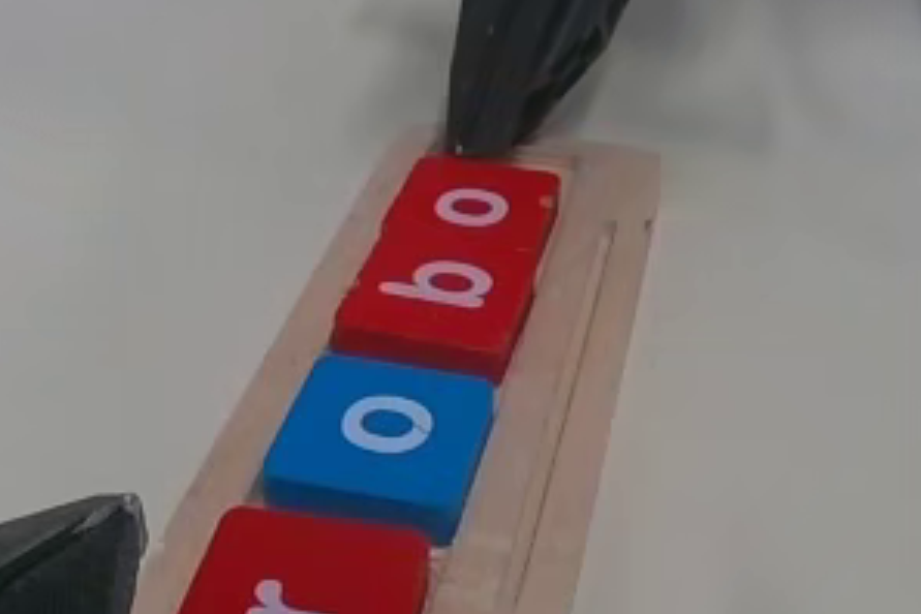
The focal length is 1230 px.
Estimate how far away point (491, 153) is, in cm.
26.1
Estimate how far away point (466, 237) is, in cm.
23.1
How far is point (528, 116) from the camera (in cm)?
26.4
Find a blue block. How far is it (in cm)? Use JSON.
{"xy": [382, 441], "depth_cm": 18.8}
